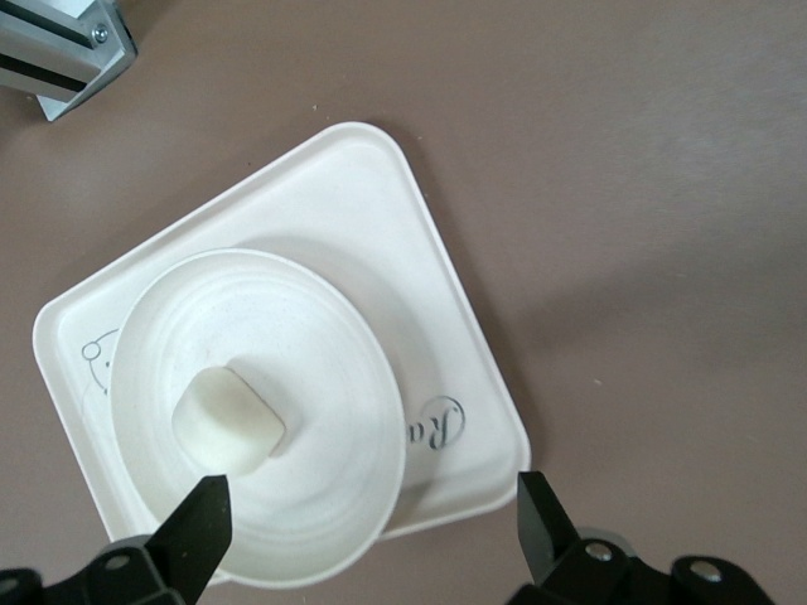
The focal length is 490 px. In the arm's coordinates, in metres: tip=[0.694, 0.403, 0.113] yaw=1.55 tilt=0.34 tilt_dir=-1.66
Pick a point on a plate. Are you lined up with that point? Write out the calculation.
Plate: at (247, 311)
Where the gripper would land: (450, 396)
Error right in the picture ≈ -0.123 m
Error up in the picture ≈ 0.044 m
Picture right, in the arm's axes = (cos(yaw), sin(yaw)) = (cos(1.55), sin(1.55)) = (0.021, 1.000)
Picture up, in the arm's axes = (-sin(yaw), cos(yaw)) = (-1.000, 0.021)
Move = error right × picture right + error up × picture up = -0.123 × (0.021, 1.000) + 0.044 × (-1.000, 0.021) = (-0.047, -0.122) m
New position = tip + move = (0.694, 0.403) + (-0.047, -0.122) = (0.647, 0.281) m
Length of the move = √((-0.047)² + (-0.122)²) = 0.131 m
Lined up (within 0.02 m)? 0.131 ≥ 0.02, so no
